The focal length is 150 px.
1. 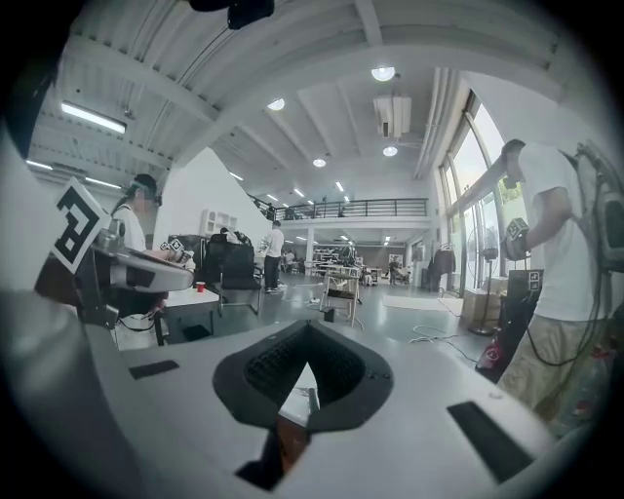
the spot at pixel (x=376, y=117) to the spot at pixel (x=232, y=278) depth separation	5.6 feet
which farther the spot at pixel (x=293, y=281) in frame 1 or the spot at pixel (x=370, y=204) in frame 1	the spot at pixel (x=370, y=204) in frame 1
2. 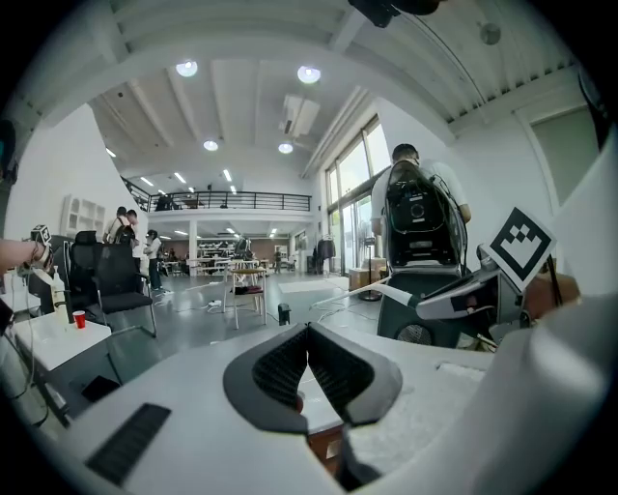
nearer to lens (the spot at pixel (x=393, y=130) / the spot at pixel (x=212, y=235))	the spot at pixel (x=393, y=130)
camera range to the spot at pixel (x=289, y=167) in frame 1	22.6 feet
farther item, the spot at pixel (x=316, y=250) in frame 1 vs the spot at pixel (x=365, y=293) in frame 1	the spot at pixel (x=316, y=250) in frame 1
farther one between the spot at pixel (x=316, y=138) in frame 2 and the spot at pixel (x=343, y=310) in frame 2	the spot at pixel (x=316, y=138) in frame 2
